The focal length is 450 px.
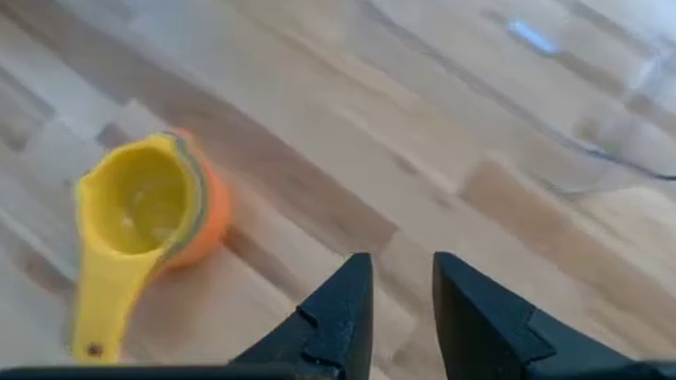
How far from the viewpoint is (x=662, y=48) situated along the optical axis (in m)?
0.34

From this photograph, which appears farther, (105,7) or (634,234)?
(105,7)

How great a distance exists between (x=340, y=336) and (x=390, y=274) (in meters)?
0.26

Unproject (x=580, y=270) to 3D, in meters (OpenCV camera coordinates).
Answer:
(0.172, 0.057, 0.308)

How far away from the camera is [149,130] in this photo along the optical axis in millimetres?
360

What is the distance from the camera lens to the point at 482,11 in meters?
0.36

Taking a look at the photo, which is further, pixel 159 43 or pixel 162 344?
pixel 159 43

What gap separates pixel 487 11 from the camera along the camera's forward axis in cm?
35.8

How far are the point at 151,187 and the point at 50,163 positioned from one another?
0.11m

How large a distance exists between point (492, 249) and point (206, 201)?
0.20m

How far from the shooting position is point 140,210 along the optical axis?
0.31 m

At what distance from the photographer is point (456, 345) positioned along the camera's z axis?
0.09 metres

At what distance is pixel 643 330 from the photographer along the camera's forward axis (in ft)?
0.97

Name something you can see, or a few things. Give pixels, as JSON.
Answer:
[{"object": "clear basket", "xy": [664, 164]}]

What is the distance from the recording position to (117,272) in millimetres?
274

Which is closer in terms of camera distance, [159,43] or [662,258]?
[662,258]

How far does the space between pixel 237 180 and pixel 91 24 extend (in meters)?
0.19

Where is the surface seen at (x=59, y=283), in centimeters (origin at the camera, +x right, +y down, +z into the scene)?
(-20.3, 6.8, 33.9)
